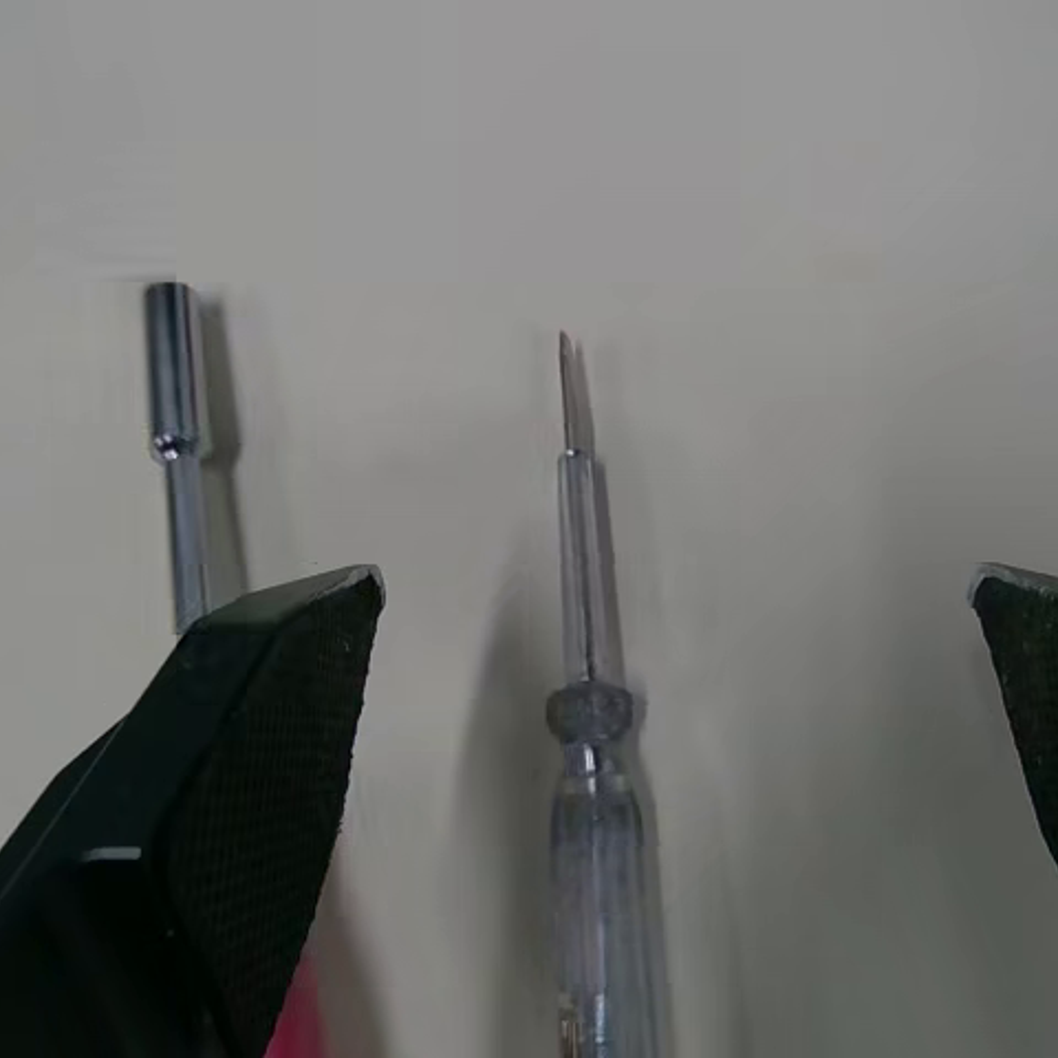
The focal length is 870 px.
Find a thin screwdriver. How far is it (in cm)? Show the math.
Location: (596, 825)
Endpoints: (552, 698), (629, 694)
Span in the image = sqrt((629 - 552)^2 + (698 - 694)^2) = 77 px
True span ≈ 1.2 cm
Distance = focal length * true span / span in the image = 870 * 1.2 / 77 = 13.6 cm
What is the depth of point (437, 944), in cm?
12.0
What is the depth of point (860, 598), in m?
0.137
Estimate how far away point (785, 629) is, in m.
0.136
